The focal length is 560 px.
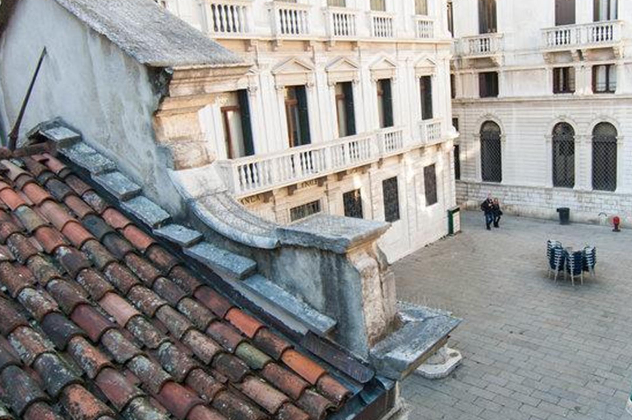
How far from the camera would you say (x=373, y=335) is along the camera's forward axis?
3.76 metres

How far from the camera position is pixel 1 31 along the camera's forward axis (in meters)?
6.10

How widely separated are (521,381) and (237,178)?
7736mm

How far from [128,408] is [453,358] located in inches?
340

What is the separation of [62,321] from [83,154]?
1.94 m

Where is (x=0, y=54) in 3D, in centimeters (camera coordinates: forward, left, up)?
(637, 321, 164)

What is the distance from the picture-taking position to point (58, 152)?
536cm

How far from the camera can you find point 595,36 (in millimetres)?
18037

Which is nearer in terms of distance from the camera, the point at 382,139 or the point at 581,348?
the point at 581,348

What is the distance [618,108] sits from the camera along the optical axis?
1806 centimetres

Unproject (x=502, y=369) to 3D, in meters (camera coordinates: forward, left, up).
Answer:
(10.53, -3.67, -3.12)

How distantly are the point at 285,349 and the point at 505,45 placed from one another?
19.9m

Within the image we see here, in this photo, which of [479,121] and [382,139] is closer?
[382,139]

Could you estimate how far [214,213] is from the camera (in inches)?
173

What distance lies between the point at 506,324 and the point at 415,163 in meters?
7.33

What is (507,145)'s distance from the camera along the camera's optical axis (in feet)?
69.9

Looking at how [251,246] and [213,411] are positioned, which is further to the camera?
[251,246]

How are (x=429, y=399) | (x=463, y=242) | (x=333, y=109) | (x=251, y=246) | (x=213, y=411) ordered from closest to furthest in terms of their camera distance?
1. (x=213, y=411)
2. (x=251, y=246)
3. (x=429, y=399)
4. (x=333, y=109)
5. (x=463, y=242)

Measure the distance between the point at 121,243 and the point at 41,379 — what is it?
128cm

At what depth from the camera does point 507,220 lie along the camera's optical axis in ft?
69.1

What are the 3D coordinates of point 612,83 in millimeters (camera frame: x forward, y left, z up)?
(18372, -10637, 4558)

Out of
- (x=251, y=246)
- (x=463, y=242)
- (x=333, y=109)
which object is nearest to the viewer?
(x=251, y=246)

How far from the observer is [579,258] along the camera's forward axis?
14092 millimetres
